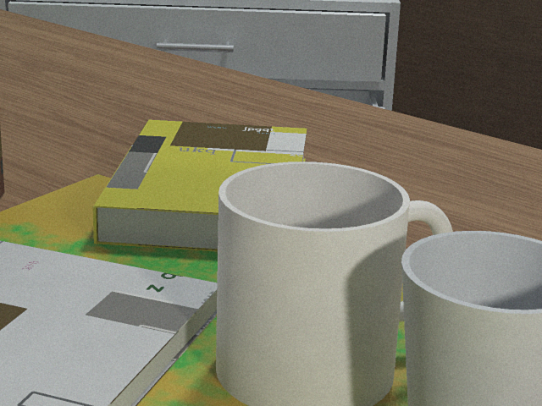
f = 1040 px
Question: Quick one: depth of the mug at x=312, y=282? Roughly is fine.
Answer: 18 inches

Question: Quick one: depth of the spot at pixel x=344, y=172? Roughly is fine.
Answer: 20 inches

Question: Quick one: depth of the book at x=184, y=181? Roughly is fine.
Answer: 27 inches

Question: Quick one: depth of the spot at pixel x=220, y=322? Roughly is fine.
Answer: 19 inches

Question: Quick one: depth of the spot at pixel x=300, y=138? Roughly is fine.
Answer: 31 inches

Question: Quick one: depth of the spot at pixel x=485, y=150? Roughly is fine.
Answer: 33 inches

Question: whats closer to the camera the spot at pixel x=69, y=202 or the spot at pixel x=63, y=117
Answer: the spot at pixel x=69, y=202

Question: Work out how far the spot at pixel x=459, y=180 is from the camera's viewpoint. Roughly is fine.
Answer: 31 inches

